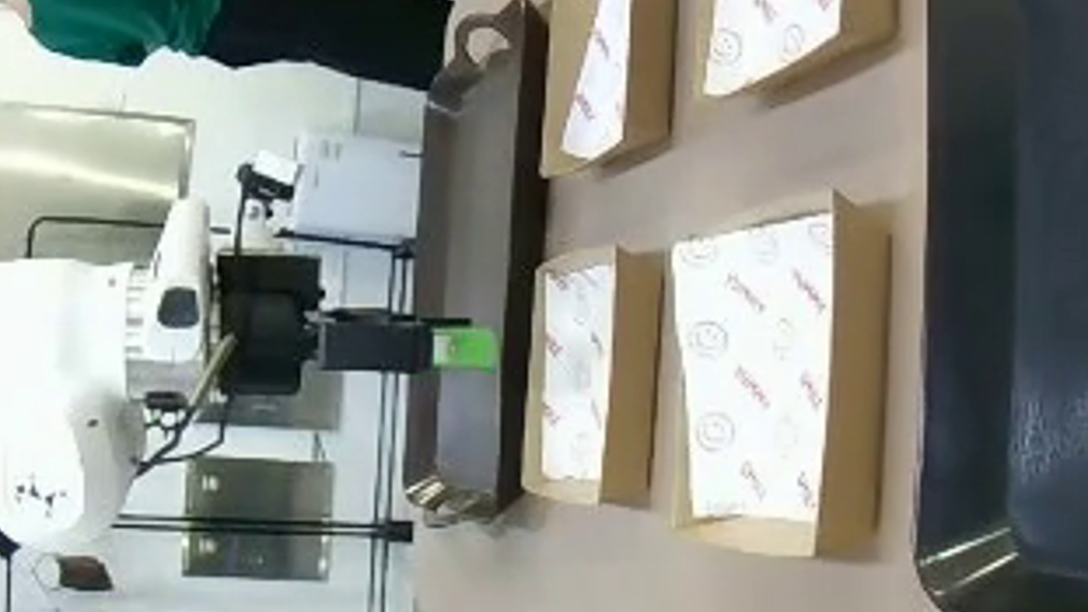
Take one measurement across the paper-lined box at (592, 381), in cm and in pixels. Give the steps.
Real span ≈ 14.7 cm
Edge pixels: (584, 502), (602, 248)
Apparent span = √((602 - 584)² + (502 - 248)²) = 255 px
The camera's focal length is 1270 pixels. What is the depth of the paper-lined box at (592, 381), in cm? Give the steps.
Distance = focal length · real span / apparent span = 1270 · 14.7 / 255 = 73.2 cm
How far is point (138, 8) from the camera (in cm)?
256.3
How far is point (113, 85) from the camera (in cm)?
399.0
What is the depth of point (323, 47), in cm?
277.6
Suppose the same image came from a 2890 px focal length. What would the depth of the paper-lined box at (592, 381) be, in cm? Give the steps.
Distance = focal length · real span / apparent span = 2890 · 14.7 / 255 = 166.6 cm
